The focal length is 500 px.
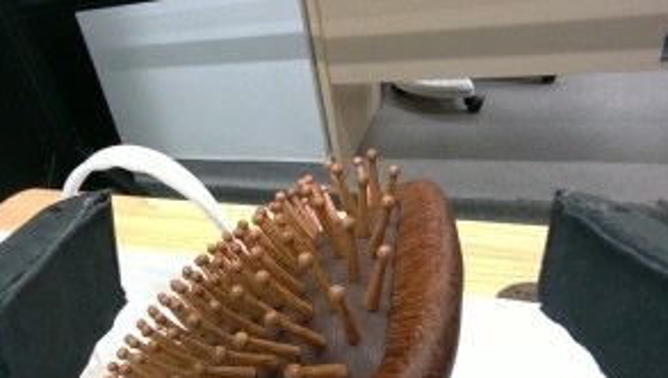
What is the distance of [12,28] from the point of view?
1.180 meters

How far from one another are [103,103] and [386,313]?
1428 millimetres

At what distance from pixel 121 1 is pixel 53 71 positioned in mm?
402

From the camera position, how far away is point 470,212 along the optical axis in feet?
4.401

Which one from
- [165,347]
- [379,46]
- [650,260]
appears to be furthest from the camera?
[379,46]

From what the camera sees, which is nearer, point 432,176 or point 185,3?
point 185,3

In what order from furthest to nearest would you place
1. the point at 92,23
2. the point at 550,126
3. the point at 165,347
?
the point at 550,126 → the point at 92,23 → the point at 165,347

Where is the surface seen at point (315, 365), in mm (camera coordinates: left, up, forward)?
(3, -27, 77)

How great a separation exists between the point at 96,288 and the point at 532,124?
5.720 ft

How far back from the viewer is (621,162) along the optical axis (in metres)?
1.445

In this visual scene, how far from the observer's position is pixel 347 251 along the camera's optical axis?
0.087m

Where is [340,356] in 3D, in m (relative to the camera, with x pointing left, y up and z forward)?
(-0.001, -0.027, 0.080)

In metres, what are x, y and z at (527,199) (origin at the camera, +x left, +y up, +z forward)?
(-0.504, -0.026, 1.355)

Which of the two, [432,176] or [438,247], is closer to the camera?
[438,247]

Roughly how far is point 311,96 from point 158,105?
52.1 cm

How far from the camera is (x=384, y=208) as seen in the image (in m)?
0.092

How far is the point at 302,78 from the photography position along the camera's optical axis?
1390mm

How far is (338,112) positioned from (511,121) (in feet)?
1.994

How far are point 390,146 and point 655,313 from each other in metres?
1.624

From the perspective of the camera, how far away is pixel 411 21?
1251 mm

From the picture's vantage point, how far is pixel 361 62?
135.6cm

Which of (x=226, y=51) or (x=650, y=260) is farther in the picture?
(x=226, y=51)

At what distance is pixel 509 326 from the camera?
0.922ft
